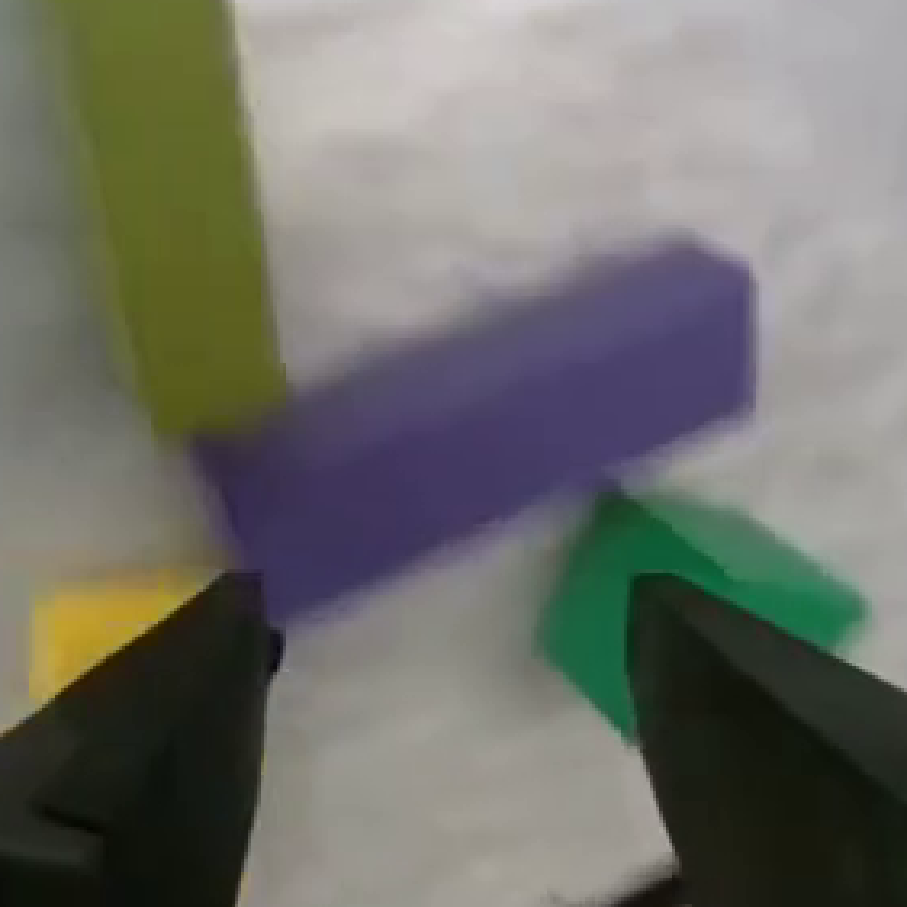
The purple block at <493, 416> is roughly 0.026 m across.
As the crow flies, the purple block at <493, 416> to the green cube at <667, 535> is 0.044 m.
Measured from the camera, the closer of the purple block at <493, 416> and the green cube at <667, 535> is the purple block.
